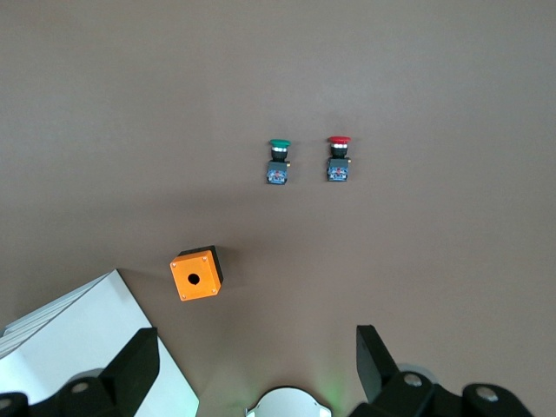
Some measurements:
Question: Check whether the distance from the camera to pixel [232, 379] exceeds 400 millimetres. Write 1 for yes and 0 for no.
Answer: 1

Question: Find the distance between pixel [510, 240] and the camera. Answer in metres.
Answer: The depth is 0.646 metres.

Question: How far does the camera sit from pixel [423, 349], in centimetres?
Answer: Estimated at 70.4 centimetres.

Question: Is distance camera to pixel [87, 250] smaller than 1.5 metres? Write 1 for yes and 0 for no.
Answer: 1

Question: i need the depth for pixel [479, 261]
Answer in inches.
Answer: About 25.9 inches.

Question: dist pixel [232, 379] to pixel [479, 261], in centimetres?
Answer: They're about 57.2 centimetres apart.

